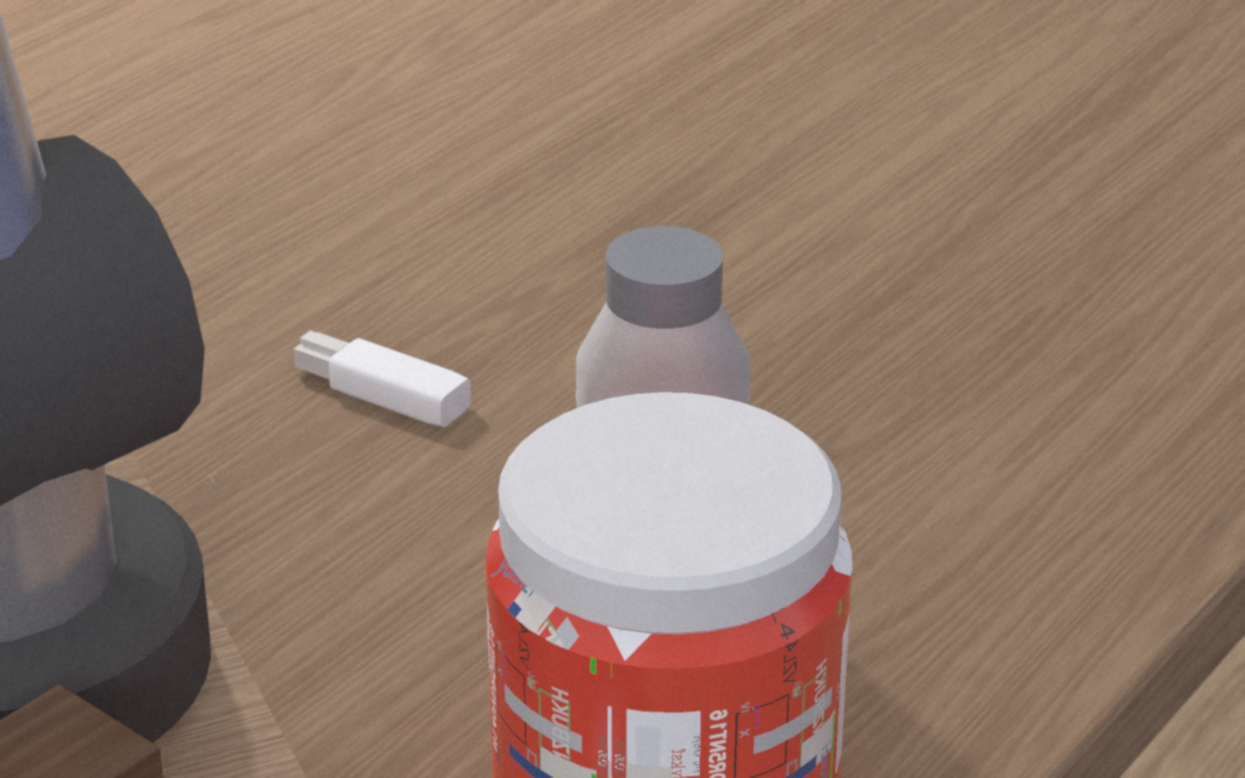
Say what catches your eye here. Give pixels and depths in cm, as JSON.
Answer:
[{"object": "jar", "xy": [667, 596], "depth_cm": 56.6}]

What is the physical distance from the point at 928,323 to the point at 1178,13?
10.32 inches

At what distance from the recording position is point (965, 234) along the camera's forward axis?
919mm

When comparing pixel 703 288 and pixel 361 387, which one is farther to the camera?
pixel 361 387

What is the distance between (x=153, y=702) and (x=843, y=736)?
6.89 inches

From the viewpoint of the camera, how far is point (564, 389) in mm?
838

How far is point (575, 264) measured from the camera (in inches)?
35.52

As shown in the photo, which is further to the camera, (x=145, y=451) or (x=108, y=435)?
(x=145, y=451)

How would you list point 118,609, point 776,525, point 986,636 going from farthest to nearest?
1. point 986,636
2. point 118,609
3. point 776,525

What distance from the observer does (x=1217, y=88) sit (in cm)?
101.2

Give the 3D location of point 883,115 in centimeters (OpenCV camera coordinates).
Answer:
(9.5, -9.9, 99.3)

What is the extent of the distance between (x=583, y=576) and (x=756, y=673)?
4.3 centimetres

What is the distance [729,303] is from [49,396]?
297mm

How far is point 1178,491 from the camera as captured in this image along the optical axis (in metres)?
0.792

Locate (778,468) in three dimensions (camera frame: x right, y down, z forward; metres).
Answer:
(0.034, 0.017, 0.600)

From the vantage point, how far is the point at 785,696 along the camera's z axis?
1.927ft

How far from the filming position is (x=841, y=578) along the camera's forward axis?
23.50 inches

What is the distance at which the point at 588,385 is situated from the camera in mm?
706
